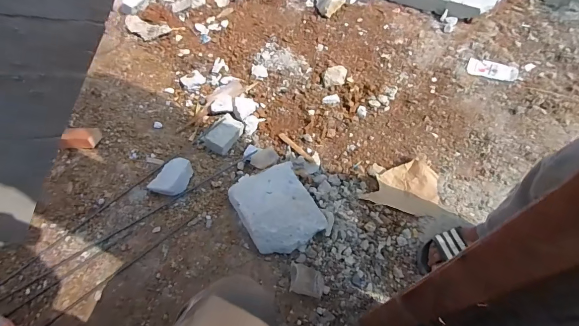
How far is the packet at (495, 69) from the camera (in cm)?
127.2
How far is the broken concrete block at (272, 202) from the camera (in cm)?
91.9
